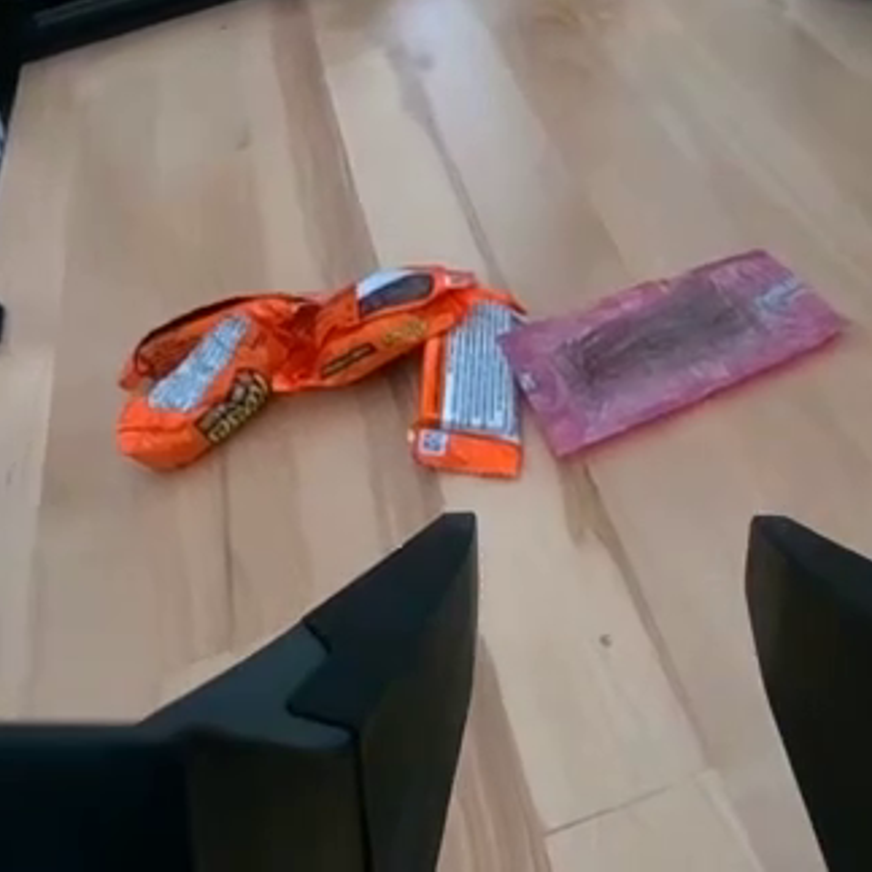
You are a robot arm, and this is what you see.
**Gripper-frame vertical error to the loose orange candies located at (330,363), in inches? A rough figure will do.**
down by 2 inches

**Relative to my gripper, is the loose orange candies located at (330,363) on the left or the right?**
left

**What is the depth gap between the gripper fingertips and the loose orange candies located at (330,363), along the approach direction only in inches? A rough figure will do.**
8 inches

